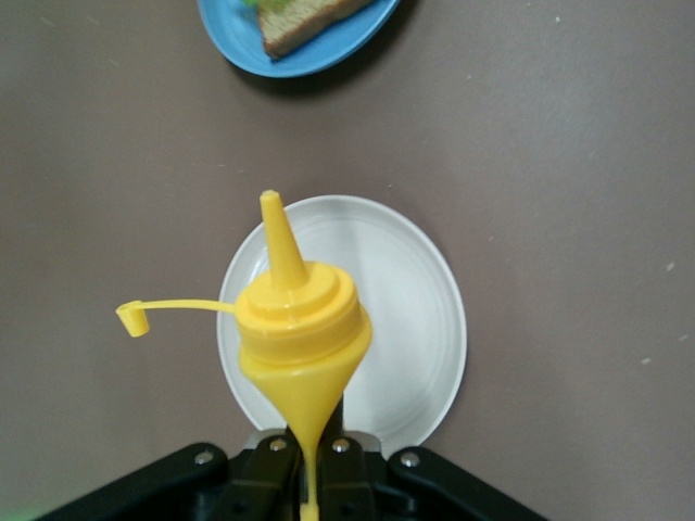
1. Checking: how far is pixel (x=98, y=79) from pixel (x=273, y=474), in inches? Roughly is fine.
20 in.
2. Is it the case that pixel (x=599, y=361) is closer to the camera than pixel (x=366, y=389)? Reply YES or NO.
YES.
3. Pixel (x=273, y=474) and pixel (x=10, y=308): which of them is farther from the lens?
Pixel (x=10, y=308).
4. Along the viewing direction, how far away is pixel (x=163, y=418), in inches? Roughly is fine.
16 in.
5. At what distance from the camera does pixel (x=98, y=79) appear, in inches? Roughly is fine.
18 in.
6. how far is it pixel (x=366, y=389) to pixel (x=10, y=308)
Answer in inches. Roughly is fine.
18 in.
